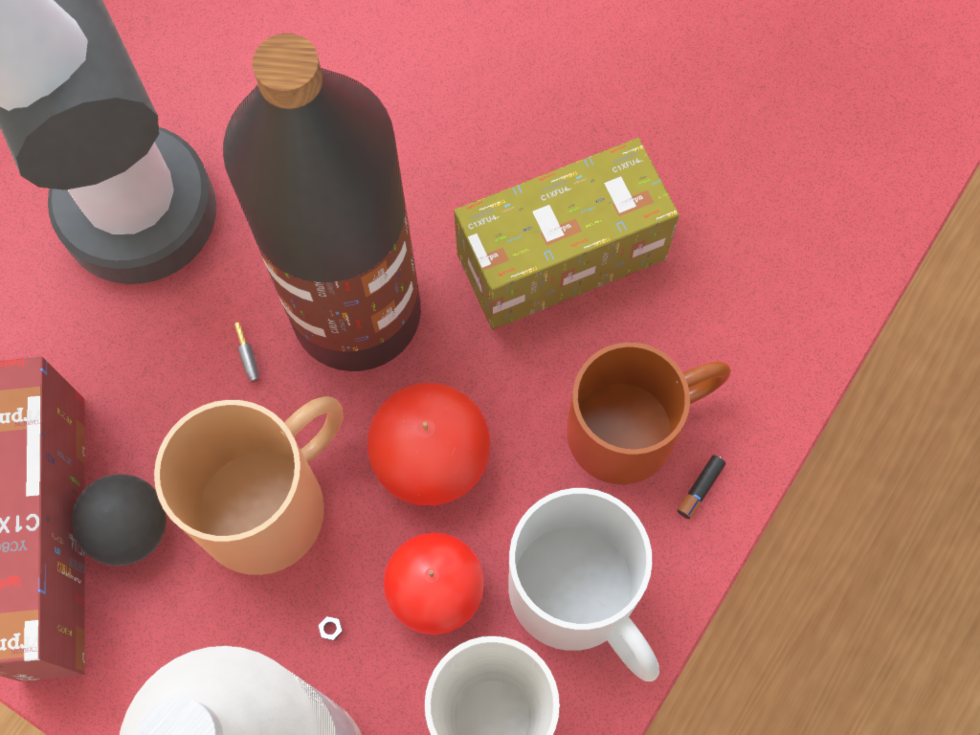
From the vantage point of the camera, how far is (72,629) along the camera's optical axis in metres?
0.802

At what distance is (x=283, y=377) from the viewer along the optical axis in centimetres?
88.1

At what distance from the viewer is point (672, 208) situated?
83.9cm

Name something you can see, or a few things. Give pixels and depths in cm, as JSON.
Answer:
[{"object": "mug", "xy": [246, 481], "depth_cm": 85.4}]

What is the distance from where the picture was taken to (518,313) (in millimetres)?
881

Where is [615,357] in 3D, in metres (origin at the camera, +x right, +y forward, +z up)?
(0.078, 0.822, 0.006)

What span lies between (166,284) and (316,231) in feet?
0.878

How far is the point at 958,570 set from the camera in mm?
1552

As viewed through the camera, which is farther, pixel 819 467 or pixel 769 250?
pixel 819 467

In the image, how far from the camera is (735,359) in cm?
88.3

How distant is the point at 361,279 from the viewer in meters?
0.743

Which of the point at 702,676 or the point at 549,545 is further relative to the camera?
the point at 702,676

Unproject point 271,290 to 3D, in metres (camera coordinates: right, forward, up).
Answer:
(-0.149, 0.901, 0.052)

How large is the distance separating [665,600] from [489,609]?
11.1cm

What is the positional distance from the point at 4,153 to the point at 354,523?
370mm

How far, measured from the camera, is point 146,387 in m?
0.880

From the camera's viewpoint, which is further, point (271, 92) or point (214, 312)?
point (214, 312)

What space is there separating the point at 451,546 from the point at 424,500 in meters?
0.035
